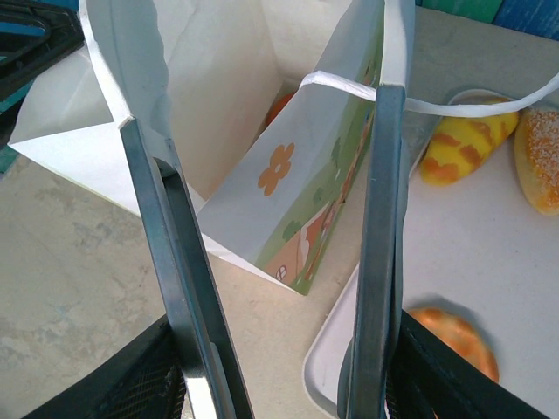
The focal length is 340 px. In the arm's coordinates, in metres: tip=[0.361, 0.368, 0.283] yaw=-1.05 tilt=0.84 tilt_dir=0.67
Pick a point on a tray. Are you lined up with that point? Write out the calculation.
Tray: pixel (480, 249)
Spot straight below the gripper: (328, 327)
Gap right in the picture ≈ 0.157 m
Gap up in the picture ≈ 0.074 m
Picture right, in the arm's axes = (cos(yaw), sin(yaw)) = (cos(-1.05), sin(-1.05)) = (0.498, -0.867)
Picture up, in the arm's axes = (-sin(yaw), cos(yaw)) = (0.867, 0.498)
Move = gap right × picture right + gap up × picture up = 0.157 × (0.498, -0.867) + 0.074 × (0.867, 0.498) = (0.142, -0.099) m
New position = tip + move = (0.361, 0.368) + (0.142, -0.099) = (0.503, 0.269) m
Distance to move = √(0.142² + (-0.099)²) = 0.173 m
Lined up (within 0.02 m)? 0.173 ≥ 0.02, so no
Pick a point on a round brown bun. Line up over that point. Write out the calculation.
Round brown bun: pixel (536, 137)
Spot straight below the gripper: (328, 327)
Gap right in the picture ≈ 0.208 m
Gap up in the picture ≈ 0.170 m
Picture right, in the arm's axes = (cos(yaw), sin(yaw)) = (cos(-1.05), sin(-1.05)) = (0.498, -0.867)
Picture up, in the arm's axes = (-sin(yaw), cos(yaw)) = (0.867, 0.498)
Move = gap right × picture right + gap up × picture up = 0.208 × (0.498, -0.867) + 0.170 × (0.867, 0.498) = (0.251, -0.096) m
New position = tip + move = (0.361, 0.368) + (0.251, -0.096) = (0.612, 0.272) m
Distance to move = √(0.251² + (-0.096)²) = 0.269 m
Lined up before the move (within 0.02 m)? 0.269 ≥ 0.02, so no
